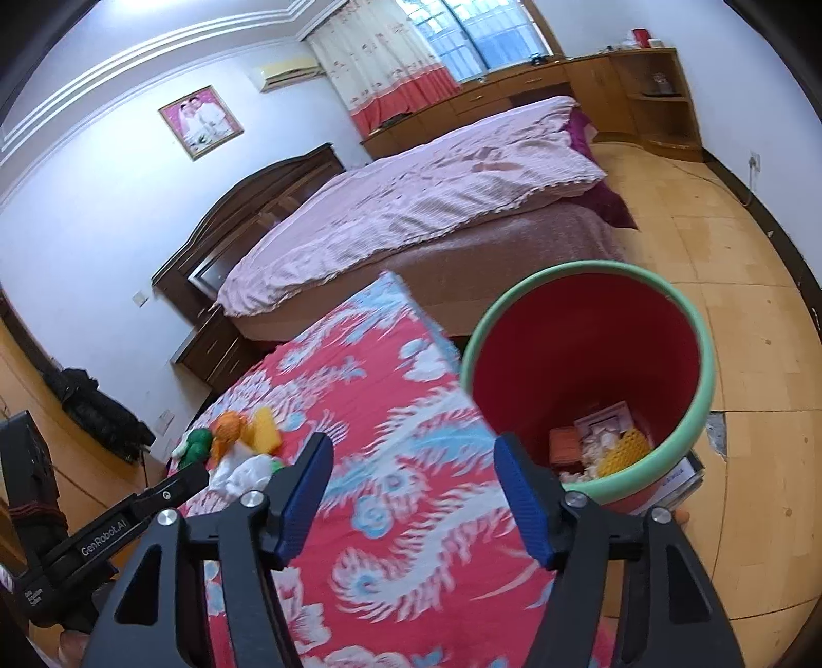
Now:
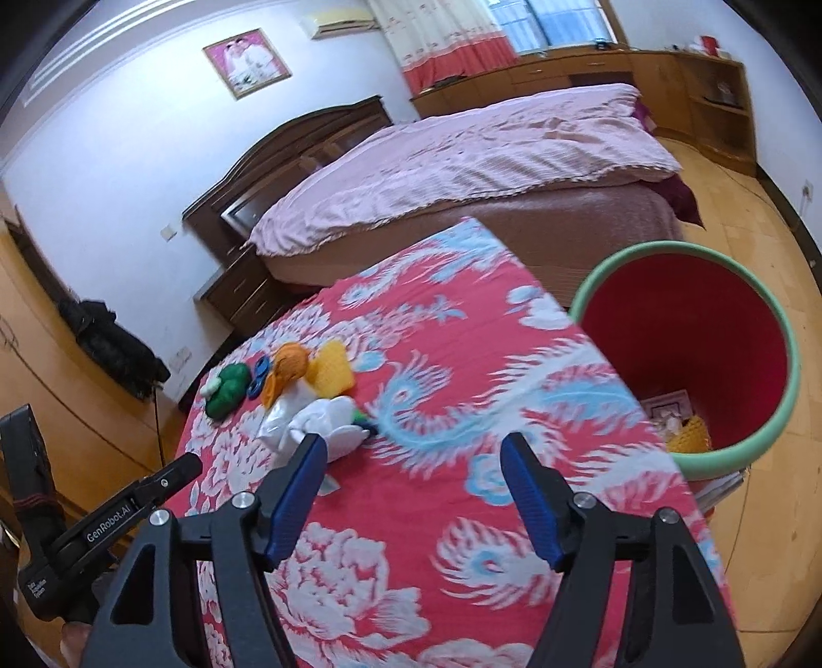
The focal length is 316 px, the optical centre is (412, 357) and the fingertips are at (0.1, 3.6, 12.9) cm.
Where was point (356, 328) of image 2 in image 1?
[287, 392]
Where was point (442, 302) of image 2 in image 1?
[350, 363]
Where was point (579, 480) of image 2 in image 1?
[436, 516]
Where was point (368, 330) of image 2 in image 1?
[296, 393]
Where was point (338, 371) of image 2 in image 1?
[267, 433]
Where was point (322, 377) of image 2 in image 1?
[257, 439]
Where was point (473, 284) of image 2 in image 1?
[376, 343]
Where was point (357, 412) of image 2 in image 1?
[278, 466]
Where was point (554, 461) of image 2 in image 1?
[416, 500]
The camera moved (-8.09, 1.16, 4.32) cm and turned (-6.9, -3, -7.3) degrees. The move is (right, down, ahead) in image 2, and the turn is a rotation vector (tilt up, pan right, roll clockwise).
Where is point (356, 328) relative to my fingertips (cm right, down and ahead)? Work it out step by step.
Match in image 1: (287, 392)
Lens distortion: too large to triangulate
Depth ≈ 36.2 cm
Right of the camera = (x − centre x) × depth ÷ focal length = (356 − 412) × 36.2 ÷ 316 = -6.4 cm
Down from the camera = (y − centre y) × depth ÷ focal length = (328 − 357) × 36.2 ÷ 316 = -3.3 cm
From the fingertips = (right, down, depth) − fingertips = (-6.4, -3.3, 36.2) − (0.1, 3.6, 12.9) = (-6.5, -6.9, 23.3) cm
Between the fingers? no
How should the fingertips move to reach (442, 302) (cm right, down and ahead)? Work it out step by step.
Match in image 1: (350, 363)
Lens distortion: small
Without the rotation = (350, 363) rotated by (6.9, 3, 7.3) degrees = (369, 318)
Parallax in x = 369 − 442 = -73 px
Pixels from centre = 369 − 412 = -43 px
Depth = (focal length × move right − pixels from centre × move ahead) ÷ parallax = (316 × (-8.09) − (-43) × 4.32) ÷ (-73) = (-2556.44 − (-185.76)) ÷ (-73) = -2370.68 ÷ (-73) = 32.5 cm
Right of the camera = (x − centre x) × depth ÷ focal length = (442 − 412) × 32.5 ÷ 316 = 3.1 cm
Down from the camera = (y − centre y) × depth ÷ focal length = (302 − 357) × 32.5 ÷ 316 = -5.7 cm
From the fingertips = (right, down, depth) − fingertips = (3.1, -5.7, 32.5) − (0.1, 3.6, 12.9) = (3.0, -9.3, 19.6) cm
Between the fingers? no
